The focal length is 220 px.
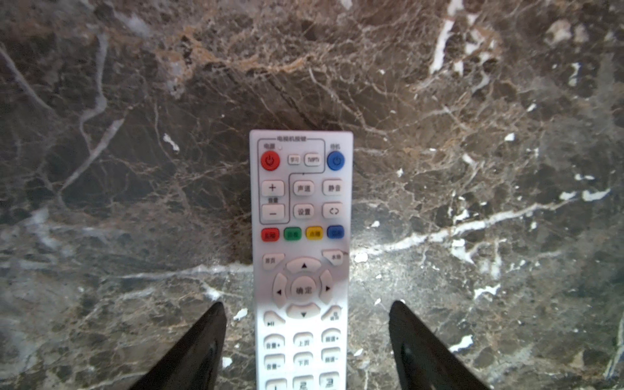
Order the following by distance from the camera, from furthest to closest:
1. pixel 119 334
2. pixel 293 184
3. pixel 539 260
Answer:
pixel 539 260 > pixel 119 334 > pixel 293 184

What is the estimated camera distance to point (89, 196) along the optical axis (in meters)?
0.108

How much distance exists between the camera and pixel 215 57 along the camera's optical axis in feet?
0.346

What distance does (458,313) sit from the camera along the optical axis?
0.148 m

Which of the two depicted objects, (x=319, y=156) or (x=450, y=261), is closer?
(x=319, y=156)

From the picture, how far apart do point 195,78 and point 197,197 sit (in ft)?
0.180

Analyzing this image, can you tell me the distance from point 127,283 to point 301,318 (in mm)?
95

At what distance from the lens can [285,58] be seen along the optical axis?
10.9 cm

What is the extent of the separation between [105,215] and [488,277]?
23.1 centimetres

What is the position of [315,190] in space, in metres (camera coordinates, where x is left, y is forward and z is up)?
(-0.005, 0.101, -0.001)

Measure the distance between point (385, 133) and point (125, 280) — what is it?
0.159 metres

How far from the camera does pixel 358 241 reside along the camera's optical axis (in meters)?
0.130

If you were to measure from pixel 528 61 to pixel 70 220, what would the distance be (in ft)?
0.852

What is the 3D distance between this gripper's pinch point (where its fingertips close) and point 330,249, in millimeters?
29

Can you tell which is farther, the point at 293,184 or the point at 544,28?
the point at 544,28

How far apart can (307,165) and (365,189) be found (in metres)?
0.044

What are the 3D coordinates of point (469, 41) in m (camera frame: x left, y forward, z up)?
(-0.090, 0.119, 0.075)

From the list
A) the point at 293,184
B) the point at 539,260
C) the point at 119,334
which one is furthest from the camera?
the point at 539,260

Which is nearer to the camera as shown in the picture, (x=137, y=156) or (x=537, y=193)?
(x=137, y=156)

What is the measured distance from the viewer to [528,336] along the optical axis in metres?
0.159

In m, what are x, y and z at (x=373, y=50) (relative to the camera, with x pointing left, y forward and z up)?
(-0.036, 0.114, 0.067)

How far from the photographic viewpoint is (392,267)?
0.136 m

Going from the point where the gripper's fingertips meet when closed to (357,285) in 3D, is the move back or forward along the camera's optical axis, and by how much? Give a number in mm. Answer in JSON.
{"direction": "forward", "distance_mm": 41}

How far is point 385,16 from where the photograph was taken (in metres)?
0.112

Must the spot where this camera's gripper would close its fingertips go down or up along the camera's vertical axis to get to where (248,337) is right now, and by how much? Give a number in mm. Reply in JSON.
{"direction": "down", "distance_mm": 33}

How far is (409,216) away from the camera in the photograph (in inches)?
5.19

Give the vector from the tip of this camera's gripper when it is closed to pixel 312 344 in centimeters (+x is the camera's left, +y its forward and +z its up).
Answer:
(-0.4, 1.9, -2.4)
